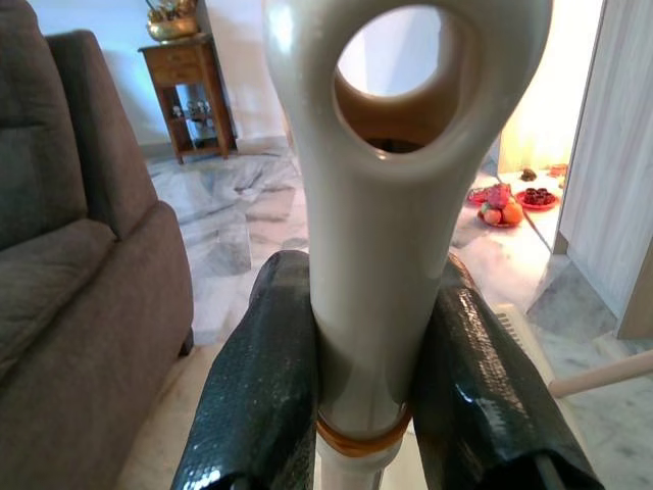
Compare pixel <86, 59> with pixel <367, 443>: which one is closer to the camera?
pixel <367, 443>
Compare pixel <1, 369> with pixel <339, 459>: which one is closer to the camera?
pixel <339, 459>
Compare pixel <457, 340> with pixel <601, 303>: which one is closer to the camera?
pixel <457, 340>
